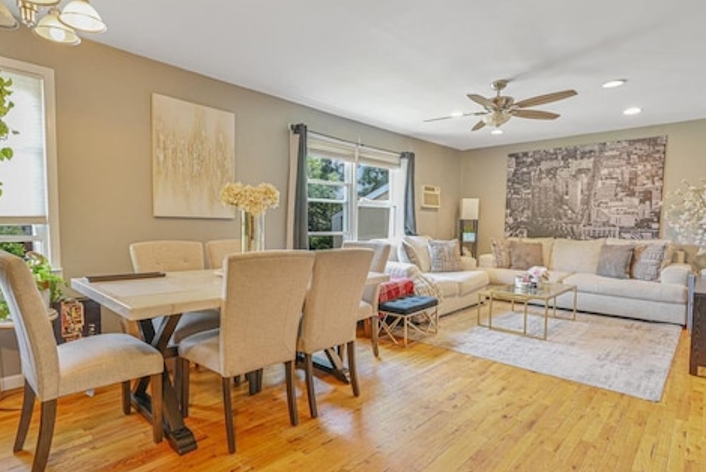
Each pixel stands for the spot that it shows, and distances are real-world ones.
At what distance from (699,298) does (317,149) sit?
11.9 ft

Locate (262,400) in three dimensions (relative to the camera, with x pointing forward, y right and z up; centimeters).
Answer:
(254, -59, -106)

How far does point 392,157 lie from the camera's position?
578 cm

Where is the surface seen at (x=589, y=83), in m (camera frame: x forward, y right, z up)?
(3.79, 2.10, 1.36)

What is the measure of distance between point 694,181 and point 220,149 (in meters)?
5.63

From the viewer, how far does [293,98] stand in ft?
13.8

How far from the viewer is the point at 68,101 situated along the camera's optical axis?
275 centimetres

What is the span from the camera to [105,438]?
6.64 feet

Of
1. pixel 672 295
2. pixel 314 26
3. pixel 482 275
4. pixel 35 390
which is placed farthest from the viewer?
pixel 482 275

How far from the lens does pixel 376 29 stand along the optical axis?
8.88ft

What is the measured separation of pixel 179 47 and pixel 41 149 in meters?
1.20

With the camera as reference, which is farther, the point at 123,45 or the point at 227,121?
the point at 227,121

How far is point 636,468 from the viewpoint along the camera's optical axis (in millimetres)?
1971

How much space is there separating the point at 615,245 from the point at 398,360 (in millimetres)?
3640

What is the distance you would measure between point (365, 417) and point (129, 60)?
3.09 m

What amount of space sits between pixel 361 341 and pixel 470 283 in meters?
1.97

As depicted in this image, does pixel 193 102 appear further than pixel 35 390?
Yes

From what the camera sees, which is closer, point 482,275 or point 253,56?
point 253,56

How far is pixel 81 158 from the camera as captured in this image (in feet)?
9.28

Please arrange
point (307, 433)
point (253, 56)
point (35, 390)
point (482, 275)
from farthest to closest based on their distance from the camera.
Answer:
point (482, 275)
point (253, 56)
point (307, 433)
point (35, 390)

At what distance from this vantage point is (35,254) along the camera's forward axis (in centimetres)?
248

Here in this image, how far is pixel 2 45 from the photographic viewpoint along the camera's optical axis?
2.48 metres

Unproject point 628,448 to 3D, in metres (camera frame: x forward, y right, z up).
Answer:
(2.14, 1.41, -1.10)
